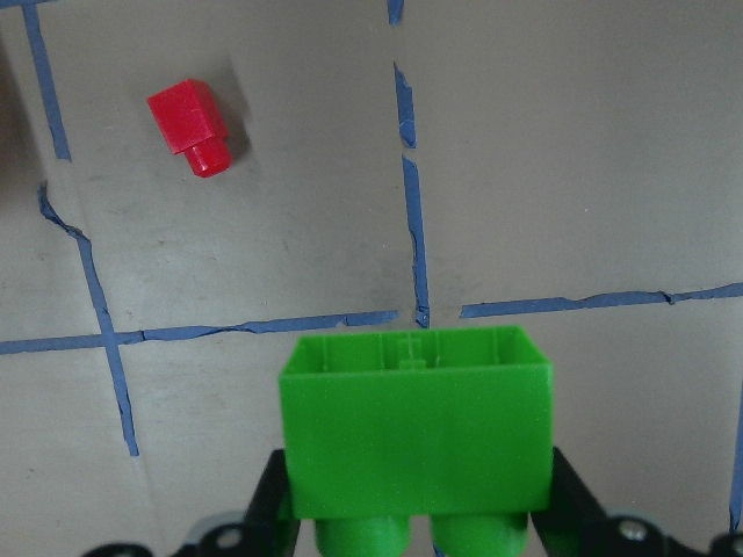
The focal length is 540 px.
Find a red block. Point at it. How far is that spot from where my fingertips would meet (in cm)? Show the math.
Where the fingertips would meet: at (414, 476), depth ≈ 16.0 cm
Red block: at (187, 115), depth ≈ 33.0 cm
Forward = object depth − fingertip depth = 33.0 − 16.0 = 17.0 cm
Right of the fingertips ≈ -12.8 cm
Down from the fingertips ≈ -15.8 cm
Distance = √(forward² + right² + down²) = √(17.0² + (-12.8)² + (-15.8)²) = 26.5 cm
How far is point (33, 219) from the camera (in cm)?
38.4
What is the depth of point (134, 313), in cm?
40.1
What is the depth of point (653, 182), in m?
0.36
